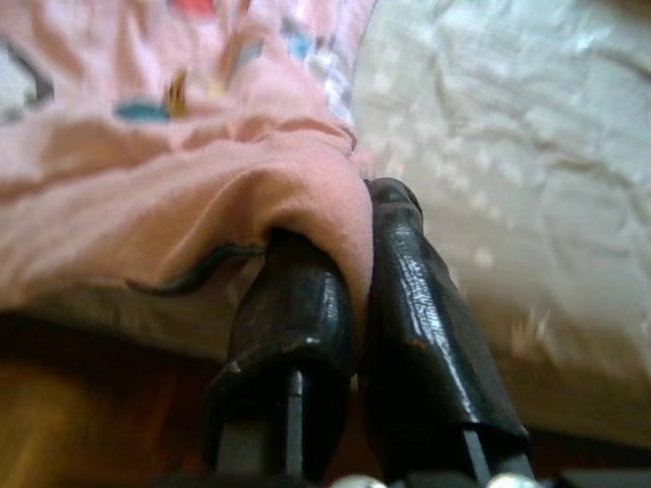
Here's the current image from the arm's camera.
**Question:** Is the separation between the point at (540, 215) and the camera under 300 mm? (Y/N)
**Answer:** N

**Question:** Which one's further back, the point at (292, 187) or the point at (451, 82)? Answer in a sentence.
**Answer:** Ranking the point at (292, 187) and the point at (451, 82) by depth, the farther comes out as the point at (451, 82).

**Question:** distance from camera to the point at (633, 183)? (Unit: mm) Answer in a sentence.
**Answer:** Seen from the camera, the point at (633, 183) lies at a depth of 648 mm.

**Question:** Is the point at (459, 20) farther from the camera than the point at (466, 98), or is it the other way around? Answer in a sentence.
**Answer:** Of the point at (459, 20) and the point at (466, 98), the more distant from the viewpoint is the point at (459, 20).

**Question:** If you measured straight from the point at (431, 46) to the point at (451, 82) with a ruler, what would you get? (Unit: mm) Answer in a sentence.
**Answer:** Measured in 3D, the distance from the point at (431, 46) to the point at (451, 82) is 80 mm.

**Question:** Distance between the point at (540, 215) and the point at (466, 98) please
(Unit: mm) Answer in a sentence.
**Answer:** The distance separating the point at (540, 215) and the point at (466, 98) is roughly 206 mm.

**Question:** How far does the point at (431, 46) lie from the point of view of this shot? (Unit: mm) Answer in a sentence.
**Answer:** Relative to the camera, the point at (431, 46) sits at a depth of 651 mm.

**Question:** Taking depth into account, what's the distance between the point at (292, 187) and the point at (459, 20)? (Unit: mm) Answer in a sentence.
**Answer:** The point at (292, 187) and the point at (459, 20) are 791 mm apart.

